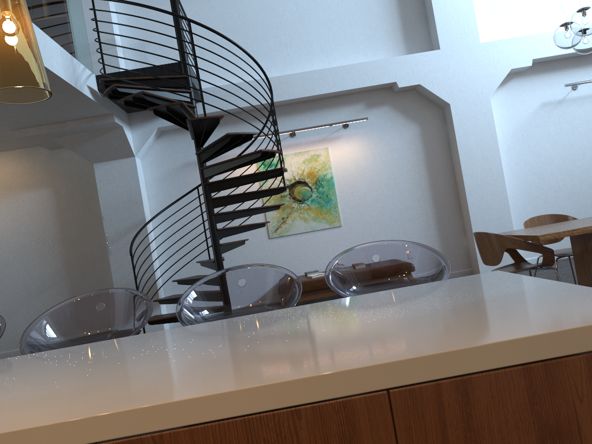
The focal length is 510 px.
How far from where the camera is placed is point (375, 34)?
305 inches

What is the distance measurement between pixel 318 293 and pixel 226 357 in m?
5.59

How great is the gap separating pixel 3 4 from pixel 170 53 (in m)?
6.76

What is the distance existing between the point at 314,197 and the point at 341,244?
2.66 feet

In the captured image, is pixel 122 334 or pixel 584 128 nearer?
pixel 122 334

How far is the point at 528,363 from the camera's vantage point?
0.99 meters

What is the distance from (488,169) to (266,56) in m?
3.67

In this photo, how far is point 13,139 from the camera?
6.94 metres

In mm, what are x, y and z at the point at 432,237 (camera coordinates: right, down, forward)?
(2056, 230, 7711)

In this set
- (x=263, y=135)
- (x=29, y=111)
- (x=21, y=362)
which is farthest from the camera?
(x=263, y=135)

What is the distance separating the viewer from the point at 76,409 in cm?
102

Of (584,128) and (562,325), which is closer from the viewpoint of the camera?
(562,325)

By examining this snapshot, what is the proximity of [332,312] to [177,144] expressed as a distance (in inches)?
254

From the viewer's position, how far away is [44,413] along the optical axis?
3.39 ft

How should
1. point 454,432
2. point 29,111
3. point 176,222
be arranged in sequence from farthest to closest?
point 176,222 → point 29,111 → point 454,432

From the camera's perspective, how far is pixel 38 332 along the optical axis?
2160 millimetres

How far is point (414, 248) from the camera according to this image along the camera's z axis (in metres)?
2.34

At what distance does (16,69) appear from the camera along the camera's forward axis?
1.26 m

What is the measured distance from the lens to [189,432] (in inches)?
38.0

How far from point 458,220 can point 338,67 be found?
288 centimetres

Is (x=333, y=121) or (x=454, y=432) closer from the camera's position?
(x=454, y=432)

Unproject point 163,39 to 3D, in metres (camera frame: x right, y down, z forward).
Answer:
(-1.97, -2.73, 7.64)

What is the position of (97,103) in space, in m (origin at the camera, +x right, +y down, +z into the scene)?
(-2.34, -1.39, 6.05)
